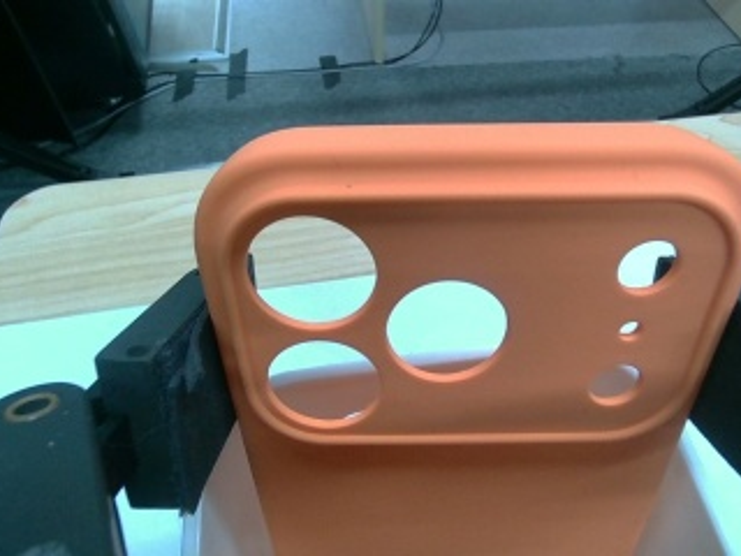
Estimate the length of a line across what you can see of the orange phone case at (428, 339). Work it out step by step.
Physical span ~ 6.9 cm
Edge pixels: (221, 341), (719, 337)
Span in the image = sqrt((719 - 221)**2 + (341 - 337)**2) = 498 px
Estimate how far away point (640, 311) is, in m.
0.064
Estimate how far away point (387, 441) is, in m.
0.076
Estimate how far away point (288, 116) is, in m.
1.307
